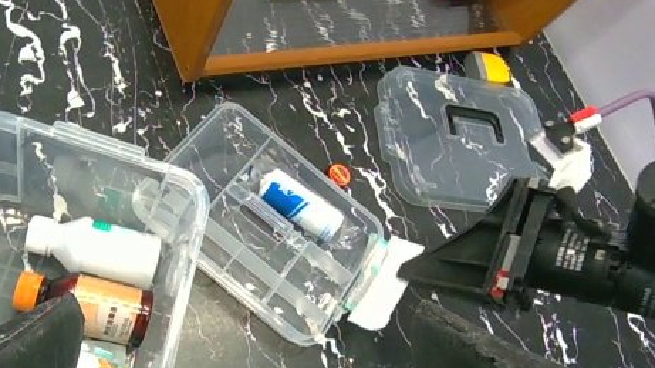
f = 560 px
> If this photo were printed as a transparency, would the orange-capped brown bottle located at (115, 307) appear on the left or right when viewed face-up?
Left
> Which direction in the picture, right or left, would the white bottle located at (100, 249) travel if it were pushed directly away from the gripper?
Left
